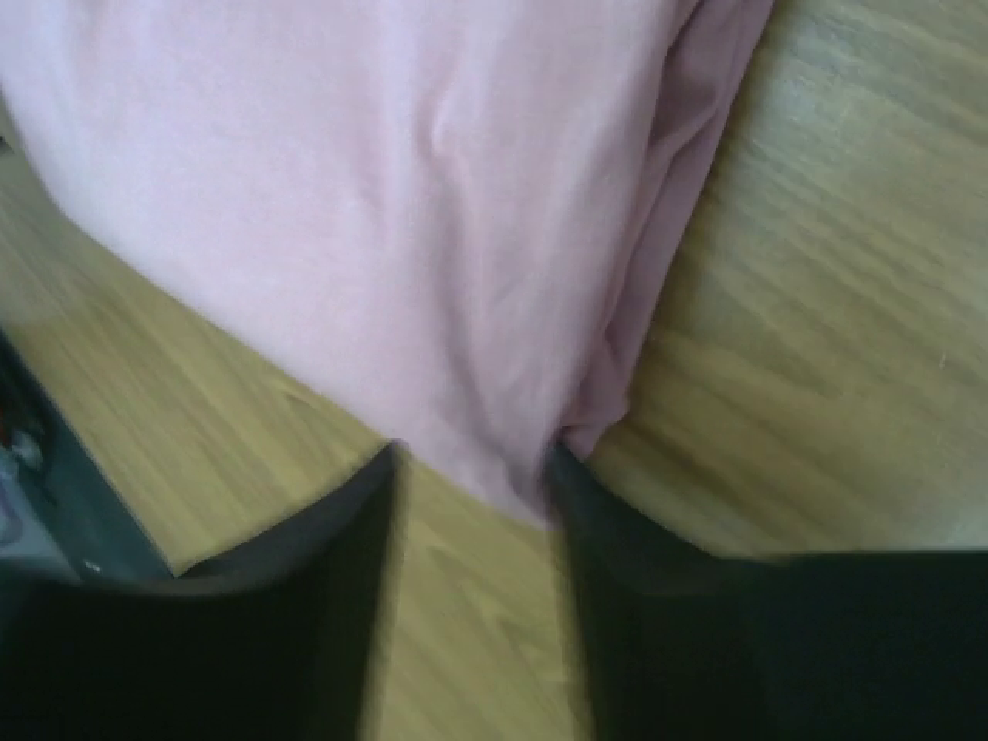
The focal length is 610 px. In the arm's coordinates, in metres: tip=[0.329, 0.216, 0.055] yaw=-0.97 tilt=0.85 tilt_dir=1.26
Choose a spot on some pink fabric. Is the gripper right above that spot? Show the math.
Pink fabric: pixel (426, 199)
Where the gripper would land: (499, 440)
Gap right in the image ≈ -0.020 m
Gap up in the image ≈ 0.061 m
Image right, in the arm's axes = (cos(yaw), sin(yaw)) = (cos(-0.97), sin(-0.97)) = (0.565, -0.825)
Image up, in the arm's axes = (-sin(yaw), cos(yaw)) = (0.825, 0.565)
Move = gap right × image right + gap up × image up = -0.020 × (0.565, -0.825) + 0.061 × (0.825, 0.565) = (0.039, 0.051) m
New position = tip + move = (0.329, 0.216) + (0.039, 0.051) = (0.368, 0.267) m
Length of the move = √(0.039² + 0.051²) = 0.064 m
Lined up (within 0.02 m)? 0.064 ≥ 0.02, so no
